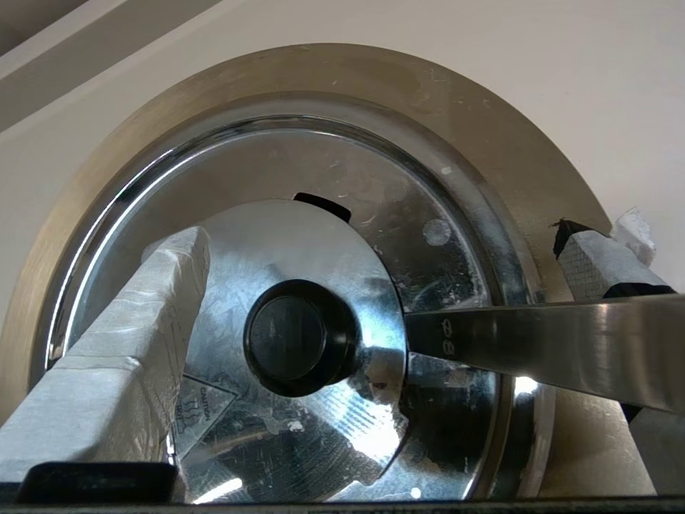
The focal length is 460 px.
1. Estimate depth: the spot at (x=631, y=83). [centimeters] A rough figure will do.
About 18 cm from the camera.
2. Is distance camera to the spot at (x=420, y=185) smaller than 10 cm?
No
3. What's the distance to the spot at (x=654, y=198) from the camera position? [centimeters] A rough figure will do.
17 cm, roughly.
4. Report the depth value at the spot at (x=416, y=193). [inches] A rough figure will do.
About 7 in from the camera.
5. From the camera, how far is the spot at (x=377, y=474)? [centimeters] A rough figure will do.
It's about 17 cm away.
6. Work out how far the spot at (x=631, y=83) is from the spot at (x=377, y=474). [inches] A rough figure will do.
~7 in
